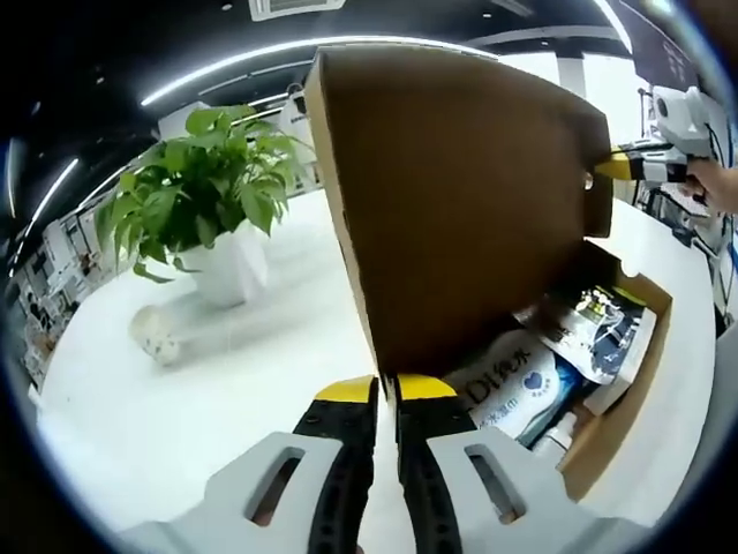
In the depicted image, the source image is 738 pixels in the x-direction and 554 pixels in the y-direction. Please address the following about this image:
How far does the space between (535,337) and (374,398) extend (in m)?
0.153

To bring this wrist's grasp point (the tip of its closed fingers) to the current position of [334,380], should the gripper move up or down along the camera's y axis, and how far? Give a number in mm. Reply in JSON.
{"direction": "down", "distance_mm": 68}

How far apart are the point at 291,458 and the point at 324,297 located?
0.308 metres

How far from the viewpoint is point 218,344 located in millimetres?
288

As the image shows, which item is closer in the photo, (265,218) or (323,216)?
(265,218)

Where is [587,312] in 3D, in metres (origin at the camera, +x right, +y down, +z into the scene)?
(0.203, 0.044, 0.171)

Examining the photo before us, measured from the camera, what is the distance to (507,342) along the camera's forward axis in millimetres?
171

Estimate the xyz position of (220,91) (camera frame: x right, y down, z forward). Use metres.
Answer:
(-3.304, -3.654, 3.273)

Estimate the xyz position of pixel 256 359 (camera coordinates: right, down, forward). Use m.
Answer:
(-0.155, 0.116, 0.265)

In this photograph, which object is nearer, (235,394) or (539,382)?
(539,382)

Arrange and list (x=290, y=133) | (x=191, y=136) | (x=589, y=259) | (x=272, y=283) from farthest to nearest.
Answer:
(x=290, y=133) → (x=272, y=283) → (x=589, y=259) → (x=191, y=136)

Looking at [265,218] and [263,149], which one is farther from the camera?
[263,149]

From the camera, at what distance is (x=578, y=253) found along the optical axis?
230mm

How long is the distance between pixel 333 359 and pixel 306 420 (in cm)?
19.9

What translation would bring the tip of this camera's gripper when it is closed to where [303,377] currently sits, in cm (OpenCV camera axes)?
(-8.0, 7.1, 11.6)

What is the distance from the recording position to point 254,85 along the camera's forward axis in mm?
3738

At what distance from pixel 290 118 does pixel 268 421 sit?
265.9cm

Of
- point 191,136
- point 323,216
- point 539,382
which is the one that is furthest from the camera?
point 323,216

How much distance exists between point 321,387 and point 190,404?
0.607 ft

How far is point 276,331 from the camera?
303 millimetres

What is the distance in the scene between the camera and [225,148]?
0.854 ft

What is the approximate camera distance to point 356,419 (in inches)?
2.82

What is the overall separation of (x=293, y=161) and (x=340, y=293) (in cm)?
25.2

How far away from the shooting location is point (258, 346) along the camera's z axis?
28.3 centimetres

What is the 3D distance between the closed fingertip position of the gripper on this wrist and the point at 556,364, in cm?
14.2

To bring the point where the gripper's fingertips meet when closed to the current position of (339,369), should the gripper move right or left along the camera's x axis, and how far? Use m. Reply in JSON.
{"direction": "left", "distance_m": 0.041}

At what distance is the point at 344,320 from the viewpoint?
310mm
